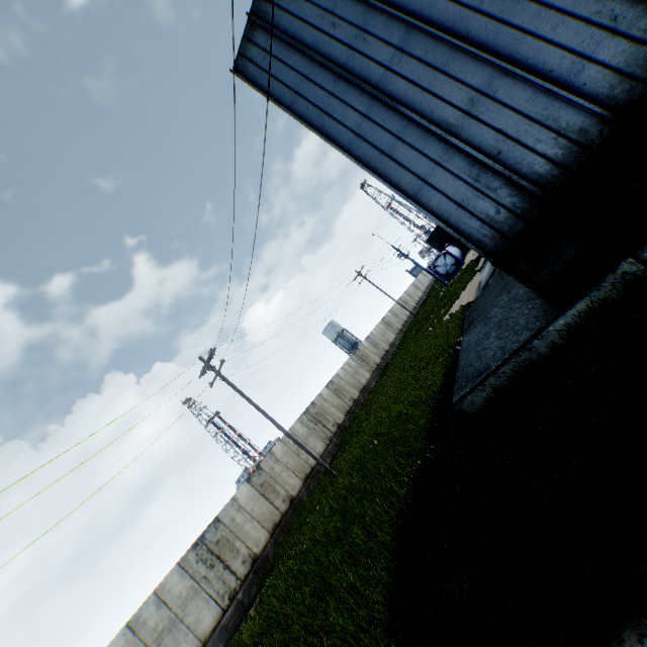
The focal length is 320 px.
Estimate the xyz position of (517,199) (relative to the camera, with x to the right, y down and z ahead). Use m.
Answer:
(3.81, -2.44, 6.36)

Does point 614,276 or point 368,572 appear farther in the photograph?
point 368,572

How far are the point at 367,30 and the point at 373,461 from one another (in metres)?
12.5

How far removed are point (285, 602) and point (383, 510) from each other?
5.20m

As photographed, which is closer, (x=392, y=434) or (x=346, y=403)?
(x=392, y=434)

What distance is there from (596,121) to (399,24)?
454 cm

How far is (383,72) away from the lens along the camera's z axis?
24.3 feet

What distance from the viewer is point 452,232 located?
7043mm

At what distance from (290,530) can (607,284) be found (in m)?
17.4

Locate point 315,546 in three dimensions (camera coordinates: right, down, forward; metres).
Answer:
(-0.26, 7.54, 10.95)

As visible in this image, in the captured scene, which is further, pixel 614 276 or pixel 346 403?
pixel 346 403

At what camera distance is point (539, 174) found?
6.09m

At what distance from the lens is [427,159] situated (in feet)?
23.6

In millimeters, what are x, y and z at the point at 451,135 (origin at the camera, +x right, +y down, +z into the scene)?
(2701, -3960, 6832)

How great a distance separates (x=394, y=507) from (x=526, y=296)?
6354 millimetres

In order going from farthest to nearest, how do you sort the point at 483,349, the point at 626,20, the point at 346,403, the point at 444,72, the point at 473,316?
the point at 346,403, the point at 473,316, the point at 483,349, the point at 444,72, the point at 626,20

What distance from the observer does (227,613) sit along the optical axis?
45.5ft

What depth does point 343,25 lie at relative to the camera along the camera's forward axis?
7754mm

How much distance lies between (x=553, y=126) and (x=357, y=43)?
16.0 ft

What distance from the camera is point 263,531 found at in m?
17.0

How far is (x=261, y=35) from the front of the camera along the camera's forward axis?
9156 millimetres

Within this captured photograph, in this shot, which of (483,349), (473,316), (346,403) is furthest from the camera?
(346,403)

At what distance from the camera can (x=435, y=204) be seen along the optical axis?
23.8ft
